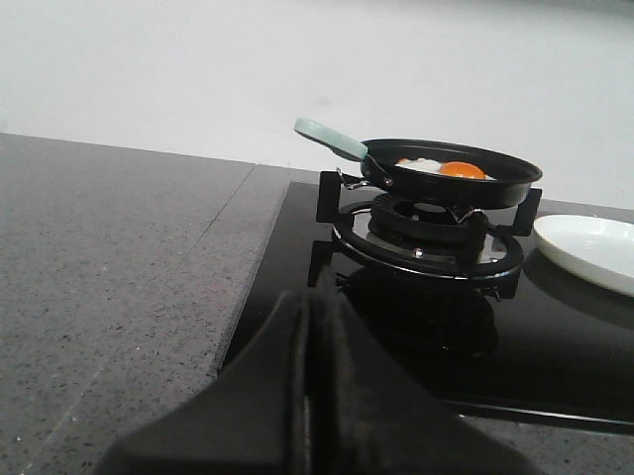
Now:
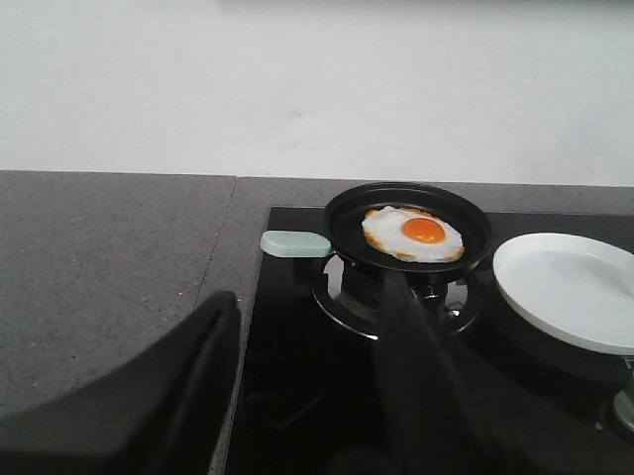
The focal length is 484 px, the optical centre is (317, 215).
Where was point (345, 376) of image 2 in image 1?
[373, 294]
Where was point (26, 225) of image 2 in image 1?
[33, 166]
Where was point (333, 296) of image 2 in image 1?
[359, 235]
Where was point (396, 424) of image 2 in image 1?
on the gripper
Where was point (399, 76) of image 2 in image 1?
[431, 72]
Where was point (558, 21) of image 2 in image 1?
[588, 30]
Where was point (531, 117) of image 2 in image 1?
[560, 127]
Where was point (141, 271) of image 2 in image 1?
[149, 206]
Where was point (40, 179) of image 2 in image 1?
[54, 143]
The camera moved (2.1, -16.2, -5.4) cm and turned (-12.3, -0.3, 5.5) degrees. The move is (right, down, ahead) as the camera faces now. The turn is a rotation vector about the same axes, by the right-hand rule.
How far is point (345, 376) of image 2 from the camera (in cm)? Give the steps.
Match in image 1: (373, 294)
Lens distortion: small
With the camera's turn undone = (373, 294) rotated by (12.3, 0.3, -5.5) degrees = (377, 184)
Parallax in y = 184 − 376 = -192 px
Pixels from centre = 184 − 215 = -31 px
Depth = (focal length × move down − pixels from centre × move ahead) ÷ parallax = (484 × (-16.2) − (-31) × (-5.4)) ÷ (-192) = (-7840.8 − 167.4) ÷ (-192) = -8008.2 ÷ (-192) = 41.7 cm
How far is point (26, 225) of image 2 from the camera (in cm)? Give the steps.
Match in image 1: (33, 166)
Lens distortion: small
With the camera's turn undone = (33, 166) rotated by (12.3, 0.3, -5.5) degrees = (17, 87)
Parallax in y = 87 − 225 = -138 px
Pixels from centre = 87 − 215 = -128 px
Depth = (focal length × move down − pixels from centre × move ahead) ÷ parallax = (484 × (-16.2) − (-128) × (-5.4)) ÷ (-138) = (-7840.8 − 691.2) ÷ (-138) = -8532 ÷ (-138) = 61.8 cm
